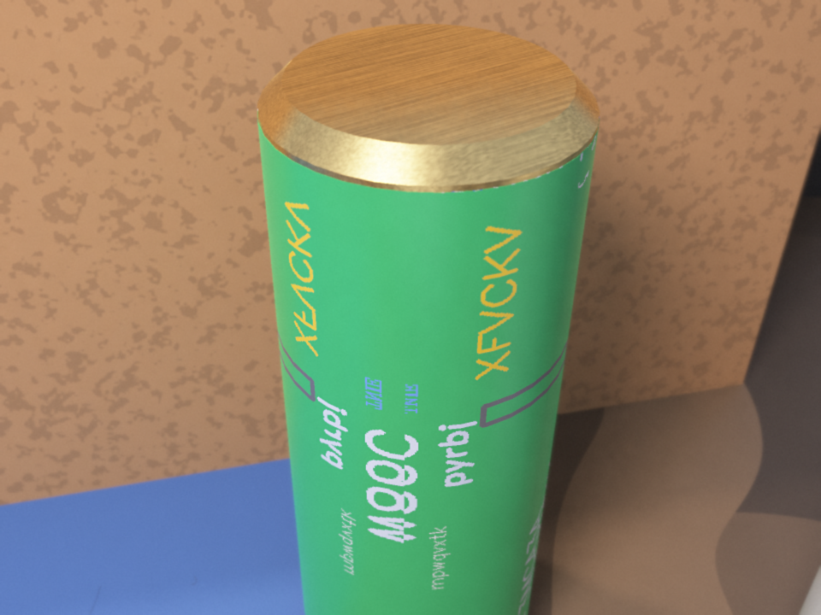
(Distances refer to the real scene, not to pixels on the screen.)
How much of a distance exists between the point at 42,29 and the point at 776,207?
0.18 metres

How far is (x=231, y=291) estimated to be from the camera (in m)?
0.22

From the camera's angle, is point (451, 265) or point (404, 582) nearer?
point (451, 265)

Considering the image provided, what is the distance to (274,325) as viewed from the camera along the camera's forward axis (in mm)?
233

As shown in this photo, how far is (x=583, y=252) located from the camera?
243 millimetres

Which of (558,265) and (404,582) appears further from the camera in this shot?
(404,582)

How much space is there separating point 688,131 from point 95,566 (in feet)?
0.59

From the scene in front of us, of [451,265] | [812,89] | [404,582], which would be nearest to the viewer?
[451,265]

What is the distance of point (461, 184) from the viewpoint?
12.5cm

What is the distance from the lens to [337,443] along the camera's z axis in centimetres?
16.1

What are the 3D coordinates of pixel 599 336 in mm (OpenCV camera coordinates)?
(53, 8, 262)

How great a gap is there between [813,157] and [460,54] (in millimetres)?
267

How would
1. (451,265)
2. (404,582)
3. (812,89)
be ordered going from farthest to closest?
(812,89), (404,582), (451,265)

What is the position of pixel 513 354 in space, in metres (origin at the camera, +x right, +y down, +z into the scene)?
(0.016, 0.007, 0.148)

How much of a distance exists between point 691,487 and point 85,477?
163 mm

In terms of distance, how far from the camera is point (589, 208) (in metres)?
0.23

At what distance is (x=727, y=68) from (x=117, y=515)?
7.44 inches

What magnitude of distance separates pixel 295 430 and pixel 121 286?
0.228ft

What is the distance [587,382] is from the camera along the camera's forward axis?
0.27 m

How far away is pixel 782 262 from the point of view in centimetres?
34.3

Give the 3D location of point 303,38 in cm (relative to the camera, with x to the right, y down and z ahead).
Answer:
(-2.2, -5.5, 19.1)

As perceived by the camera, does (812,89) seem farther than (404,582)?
Yes

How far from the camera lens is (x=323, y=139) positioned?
13.0cm
